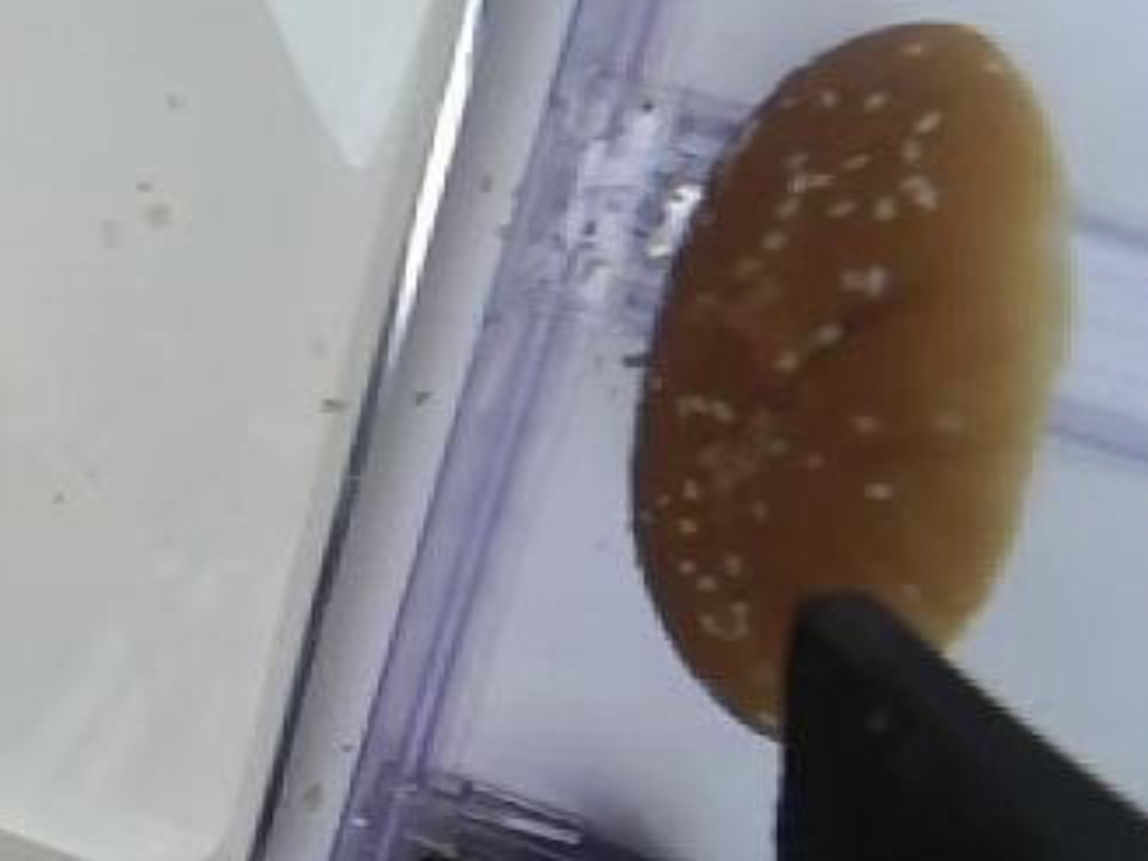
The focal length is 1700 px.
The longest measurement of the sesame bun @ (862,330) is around 84 mm.
